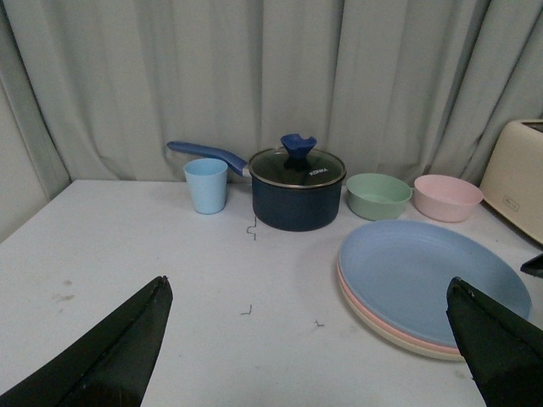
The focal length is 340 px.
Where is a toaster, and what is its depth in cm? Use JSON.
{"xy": [512, 184], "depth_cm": 58.9}
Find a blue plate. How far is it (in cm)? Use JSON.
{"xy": [399, 264], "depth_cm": 48.4}
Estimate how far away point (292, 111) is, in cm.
61.4
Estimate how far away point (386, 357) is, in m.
0.366
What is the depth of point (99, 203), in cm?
63.4
